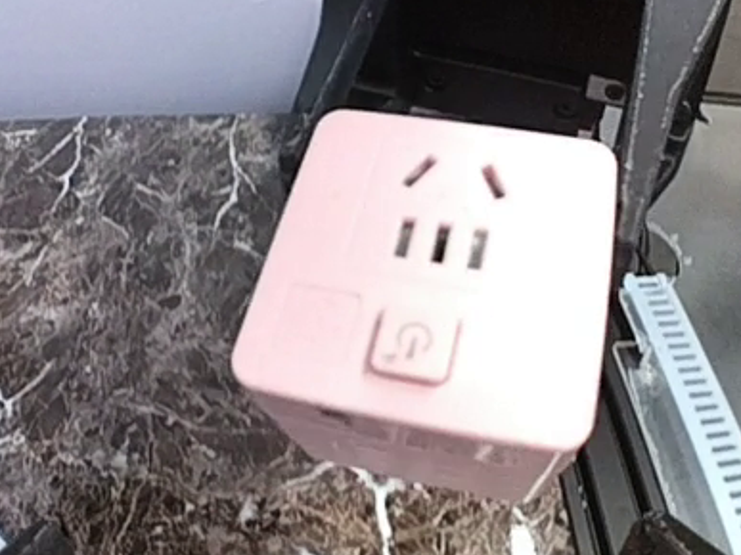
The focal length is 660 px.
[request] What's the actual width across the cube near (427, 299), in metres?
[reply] 0.058m.
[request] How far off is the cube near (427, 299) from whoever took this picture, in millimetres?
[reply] 105mm.
